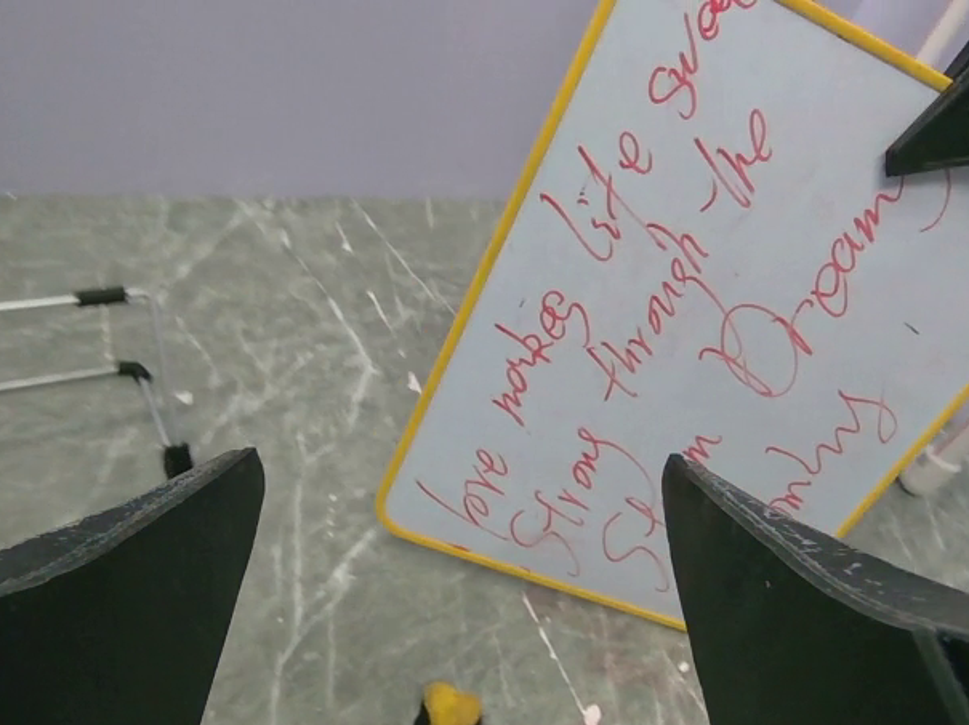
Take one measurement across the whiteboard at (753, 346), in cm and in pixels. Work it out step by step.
Real span ≈ 34.8 cm
Edge pixels: (632, 611), (890, 49)
Span in the image = sqrt((890 - 632)^2 + (611 - 49)^2) = 618 px
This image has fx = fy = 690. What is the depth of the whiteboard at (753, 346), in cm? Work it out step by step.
Depth = focal length * real span / span in the image = 690 * 34.8 / 618 = 38.9 cm
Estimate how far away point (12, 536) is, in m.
0.400
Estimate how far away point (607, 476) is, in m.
0.413
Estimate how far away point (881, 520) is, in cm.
62.3
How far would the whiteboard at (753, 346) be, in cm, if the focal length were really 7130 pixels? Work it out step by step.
Depth = focal length * real span / span in the image = 7130 * 34.8 / 618 = 401.5 cm
